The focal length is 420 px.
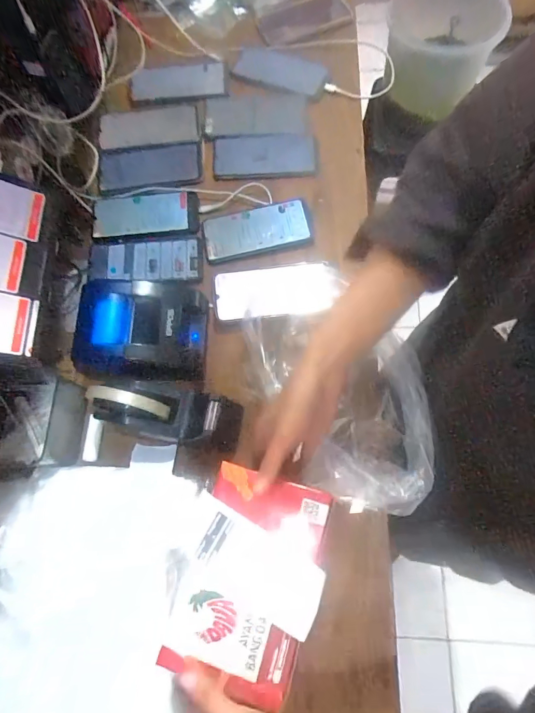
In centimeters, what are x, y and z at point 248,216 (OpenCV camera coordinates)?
(-2.8, -21.0, 62.6)

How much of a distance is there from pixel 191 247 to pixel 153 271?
0.07 meters

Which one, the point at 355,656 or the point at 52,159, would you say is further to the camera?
the point at 52,159

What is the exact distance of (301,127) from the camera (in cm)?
71.4

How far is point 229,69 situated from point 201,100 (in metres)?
0.07

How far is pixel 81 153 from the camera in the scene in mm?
668

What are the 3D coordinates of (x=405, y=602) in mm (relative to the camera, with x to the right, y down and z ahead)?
(388, 693, 1173)

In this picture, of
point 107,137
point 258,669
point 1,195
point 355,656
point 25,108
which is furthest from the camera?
point 107,137

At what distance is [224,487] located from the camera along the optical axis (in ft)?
1.30

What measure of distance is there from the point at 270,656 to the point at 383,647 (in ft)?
0.54

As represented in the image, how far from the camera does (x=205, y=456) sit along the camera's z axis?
19.88 inches

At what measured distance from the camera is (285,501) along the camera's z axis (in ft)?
1.28

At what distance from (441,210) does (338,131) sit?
0.50 meters

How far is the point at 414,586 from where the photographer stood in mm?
1195

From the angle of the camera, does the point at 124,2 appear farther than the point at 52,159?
Yes

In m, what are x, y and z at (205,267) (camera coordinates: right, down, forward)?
(-0.090, -0.130, 0.605)

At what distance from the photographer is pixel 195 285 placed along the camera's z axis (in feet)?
1.96

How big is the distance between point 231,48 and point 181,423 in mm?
659

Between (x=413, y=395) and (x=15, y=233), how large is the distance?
52.3cm

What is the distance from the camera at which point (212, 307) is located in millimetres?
593

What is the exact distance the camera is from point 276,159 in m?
0.69

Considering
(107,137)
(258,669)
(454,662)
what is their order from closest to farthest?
(258,669)
(107,137)
(454,662)

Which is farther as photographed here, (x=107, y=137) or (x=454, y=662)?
(x=454, y=662)
